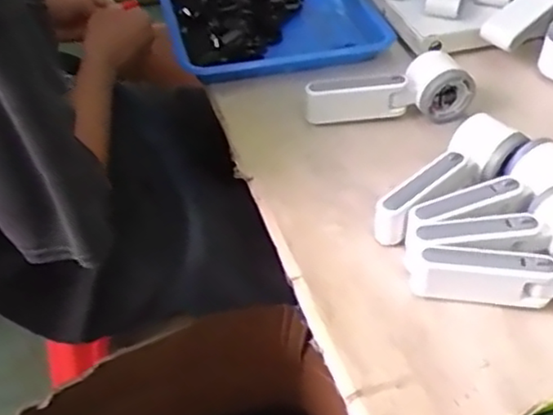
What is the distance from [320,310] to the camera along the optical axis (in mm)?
515

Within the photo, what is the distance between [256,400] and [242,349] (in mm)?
163

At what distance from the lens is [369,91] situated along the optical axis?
653 mm

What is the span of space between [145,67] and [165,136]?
0.305 feet

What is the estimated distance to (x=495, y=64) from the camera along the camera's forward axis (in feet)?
2.497

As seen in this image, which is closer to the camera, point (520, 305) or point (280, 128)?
point (520, 305)

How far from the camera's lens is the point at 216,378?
2.986 ft

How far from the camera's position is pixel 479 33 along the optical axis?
74.7cm

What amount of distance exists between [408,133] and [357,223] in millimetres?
142

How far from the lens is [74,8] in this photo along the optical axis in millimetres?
849

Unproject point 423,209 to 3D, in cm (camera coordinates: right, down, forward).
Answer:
(11.9, 0.2, 53.3)

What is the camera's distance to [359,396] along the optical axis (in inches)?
17.94

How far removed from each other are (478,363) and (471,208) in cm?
13.3

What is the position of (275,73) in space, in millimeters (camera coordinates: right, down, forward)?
(-1, -149, 730)

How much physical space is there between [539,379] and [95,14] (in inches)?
26.06

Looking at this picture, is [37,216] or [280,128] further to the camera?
[280,128]

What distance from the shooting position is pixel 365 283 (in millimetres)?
527

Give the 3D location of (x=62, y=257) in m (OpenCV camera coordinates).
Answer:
(-0.196, 0.046, 0.604)

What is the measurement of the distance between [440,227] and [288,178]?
161 millimetres

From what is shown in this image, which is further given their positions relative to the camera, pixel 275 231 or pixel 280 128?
pixel 280 128

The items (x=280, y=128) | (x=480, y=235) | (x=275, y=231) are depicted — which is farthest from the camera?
(x=280, y=128)

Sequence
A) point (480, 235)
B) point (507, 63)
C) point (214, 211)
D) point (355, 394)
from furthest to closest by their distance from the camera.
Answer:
point (214, 211)
point (507, 63)
point (480, 235)
point (355, 394)

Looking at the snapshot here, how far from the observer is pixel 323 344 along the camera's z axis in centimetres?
49.6
